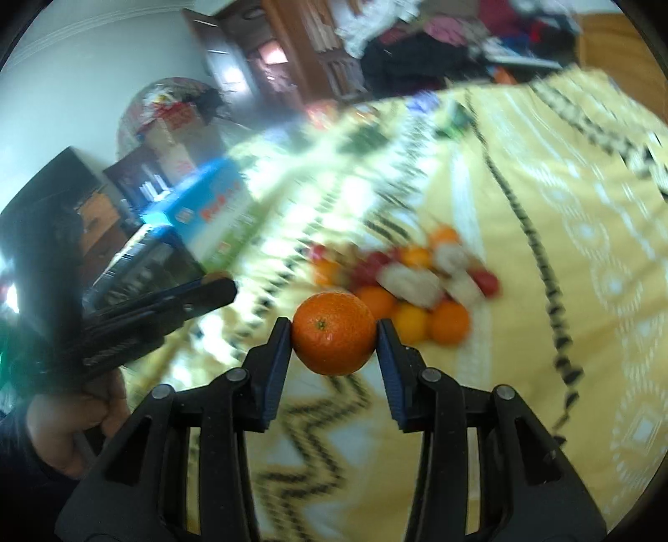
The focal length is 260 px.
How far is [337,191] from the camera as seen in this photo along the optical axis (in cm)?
46.2

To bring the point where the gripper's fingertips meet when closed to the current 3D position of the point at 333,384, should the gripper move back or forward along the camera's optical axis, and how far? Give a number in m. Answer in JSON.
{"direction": "forward", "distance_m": 0.079}

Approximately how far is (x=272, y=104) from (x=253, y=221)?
2.621m

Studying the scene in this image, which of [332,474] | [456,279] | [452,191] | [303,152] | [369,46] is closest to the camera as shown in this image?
[332,474]

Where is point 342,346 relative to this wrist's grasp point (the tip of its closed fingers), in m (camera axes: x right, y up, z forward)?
(0.005, 0.002, -0.023)

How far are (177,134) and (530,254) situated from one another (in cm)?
202.3

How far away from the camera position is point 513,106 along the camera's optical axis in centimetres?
58.2

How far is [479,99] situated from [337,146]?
63.8cm

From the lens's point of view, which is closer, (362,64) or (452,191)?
(452,191)

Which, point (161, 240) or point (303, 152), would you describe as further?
point (303, 152)

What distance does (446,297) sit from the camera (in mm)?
221

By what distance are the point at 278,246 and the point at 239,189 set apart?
133mm

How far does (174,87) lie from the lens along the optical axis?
145.4 cm

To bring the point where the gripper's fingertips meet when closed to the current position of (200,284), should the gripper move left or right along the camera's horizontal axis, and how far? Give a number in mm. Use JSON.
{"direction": "left", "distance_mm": 87}

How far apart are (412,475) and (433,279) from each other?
165 mm

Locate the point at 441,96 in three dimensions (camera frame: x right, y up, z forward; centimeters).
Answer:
(48.2, 72.7, 85.1)

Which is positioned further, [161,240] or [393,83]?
[393,83]

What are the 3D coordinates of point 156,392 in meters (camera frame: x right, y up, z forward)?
(-0.059, -0.043, 0.065)

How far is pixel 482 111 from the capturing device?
2.049ft

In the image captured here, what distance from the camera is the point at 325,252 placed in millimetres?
348

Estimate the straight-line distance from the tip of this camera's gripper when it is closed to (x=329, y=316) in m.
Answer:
0.022

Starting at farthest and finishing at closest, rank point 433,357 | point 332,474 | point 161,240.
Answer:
point 161,240
point 433,357
point 332,474

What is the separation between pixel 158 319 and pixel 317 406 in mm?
145

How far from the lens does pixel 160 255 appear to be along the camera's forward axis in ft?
0.960

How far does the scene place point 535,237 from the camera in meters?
0.231

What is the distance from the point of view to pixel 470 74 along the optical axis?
91.2 cm

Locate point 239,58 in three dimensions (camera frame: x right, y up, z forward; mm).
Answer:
(-996, 2290, 2025)
